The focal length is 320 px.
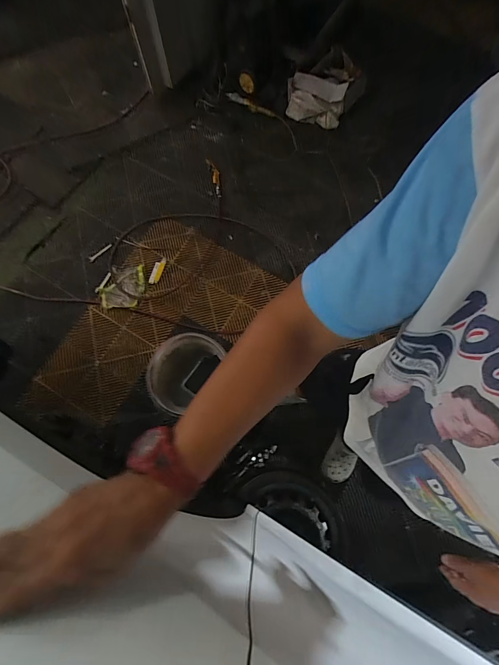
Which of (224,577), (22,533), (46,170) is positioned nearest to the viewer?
(22,533)

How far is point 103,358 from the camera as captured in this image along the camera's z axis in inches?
57.32

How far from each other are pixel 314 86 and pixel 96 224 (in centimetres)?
136.7

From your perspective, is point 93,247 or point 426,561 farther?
point 93,247

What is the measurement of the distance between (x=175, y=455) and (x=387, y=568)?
1.286 metres

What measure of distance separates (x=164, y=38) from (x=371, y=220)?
1.773 m

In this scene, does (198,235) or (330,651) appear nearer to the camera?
(330,651)

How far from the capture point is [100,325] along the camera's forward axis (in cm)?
149.1

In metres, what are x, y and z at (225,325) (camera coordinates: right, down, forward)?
(-0.114, -0.032, 1.522)

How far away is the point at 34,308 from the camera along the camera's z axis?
149.2 centimetres

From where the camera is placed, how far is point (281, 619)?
1.395ft

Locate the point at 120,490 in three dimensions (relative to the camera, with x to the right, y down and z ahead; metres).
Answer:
(-0.124, 0.151, 0.308)

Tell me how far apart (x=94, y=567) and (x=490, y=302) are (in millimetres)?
377

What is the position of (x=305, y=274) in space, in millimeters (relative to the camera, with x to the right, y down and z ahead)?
(55, -57, 314)

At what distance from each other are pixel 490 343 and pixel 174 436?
0.300m

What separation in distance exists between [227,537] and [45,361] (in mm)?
1262

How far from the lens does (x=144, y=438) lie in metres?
0.354

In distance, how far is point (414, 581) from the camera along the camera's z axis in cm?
116.5

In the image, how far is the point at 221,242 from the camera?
5.296 ft

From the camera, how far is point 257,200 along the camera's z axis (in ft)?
5.598

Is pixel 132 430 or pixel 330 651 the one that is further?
pixel 132 430

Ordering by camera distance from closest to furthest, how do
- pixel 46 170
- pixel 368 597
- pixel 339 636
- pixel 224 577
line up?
pixel 224 577 < pixel 339 636 < pixel 368 597 < pixel 46 170

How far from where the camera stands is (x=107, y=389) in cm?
142.3
